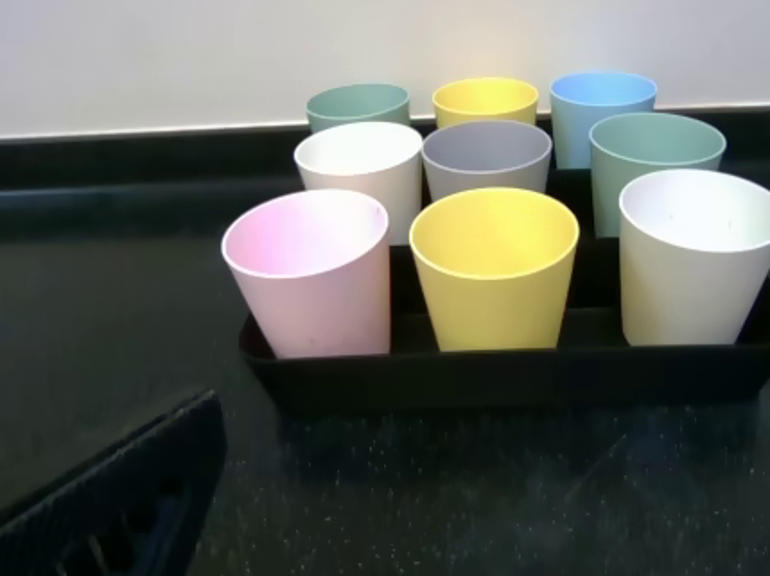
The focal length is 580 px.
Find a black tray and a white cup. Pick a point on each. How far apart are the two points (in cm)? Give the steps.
Black tray: at (519, 375), depth ≈ 26.5 cm
White cup: at (700, 253), depth ≈ 23.9 cm
Gap in the image plane ≈ 9.1 cm
Depth gap = 26.5 − 23.9 = 2.6 cm
Straight-line distance = √(gap in the image plane² + depth gap²) = √(9.1² + 2.6²) = 9.5 cm
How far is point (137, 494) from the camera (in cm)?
8.3
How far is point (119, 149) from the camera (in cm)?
49.6
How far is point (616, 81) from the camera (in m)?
0.429
